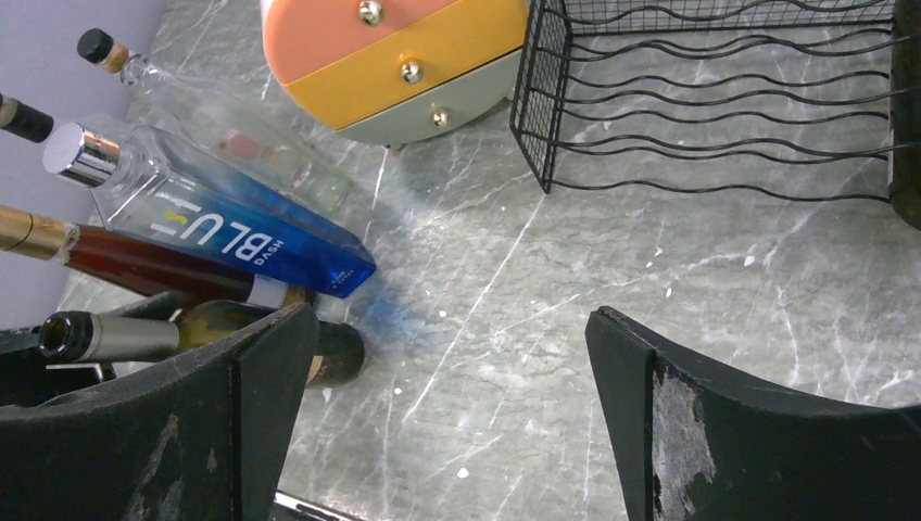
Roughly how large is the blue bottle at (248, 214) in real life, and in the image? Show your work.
Physical size ≈ 30.1 cm
Endpoints: (44, 151), (369, 252)
Apparent size = √((369 - 44)² + (252 - 151)²) = 340 px
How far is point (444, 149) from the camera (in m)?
0.557
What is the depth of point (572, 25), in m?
0.538
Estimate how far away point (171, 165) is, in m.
0.305
